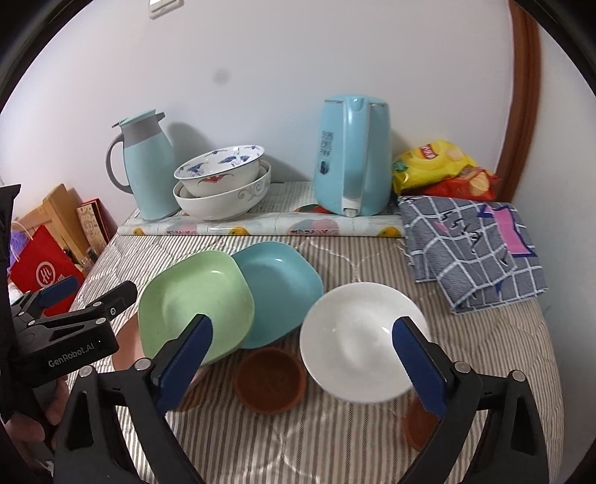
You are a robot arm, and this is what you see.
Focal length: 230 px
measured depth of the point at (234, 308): 23.5 cm.
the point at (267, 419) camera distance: 18.7 cm.
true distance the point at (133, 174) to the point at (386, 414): 57.5 cm.
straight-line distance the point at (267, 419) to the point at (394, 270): 25.4 cm.
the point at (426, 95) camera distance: 34.2 cm.
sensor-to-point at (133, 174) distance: 35.9 cm.
